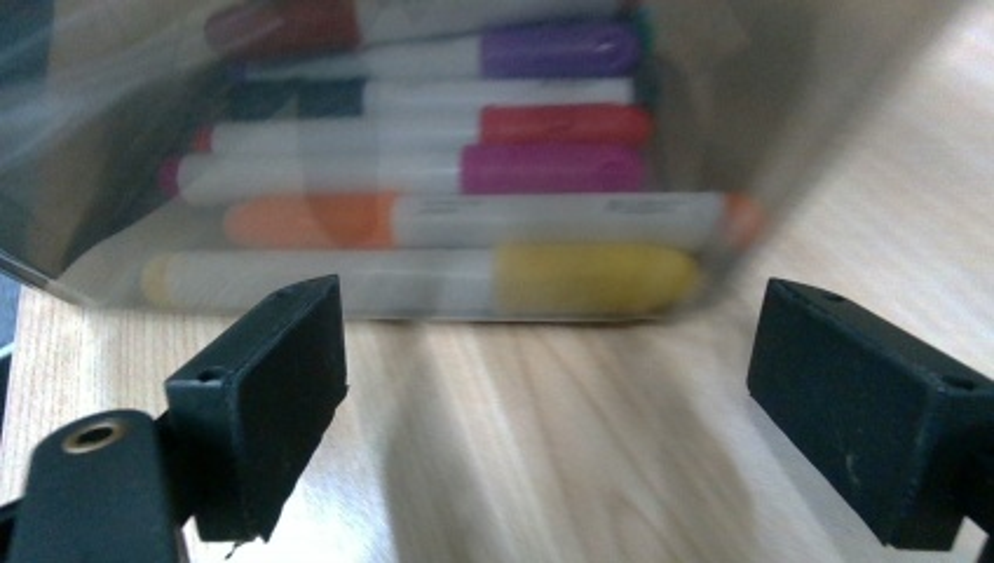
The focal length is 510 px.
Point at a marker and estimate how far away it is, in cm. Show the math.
Position in the image: (526, 280)
Opposite edges: (420, 252), (420, 313)
Size in the image = 313 - 252 = 61 px
Physical size: about 1.5 cm
Distance from the camera = focal length * physical size / size in the image = 510 * 1.5 / 61 = 12.5 cm
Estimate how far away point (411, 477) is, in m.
0.111
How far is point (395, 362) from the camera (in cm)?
12.7
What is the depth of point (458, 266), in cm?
12.5
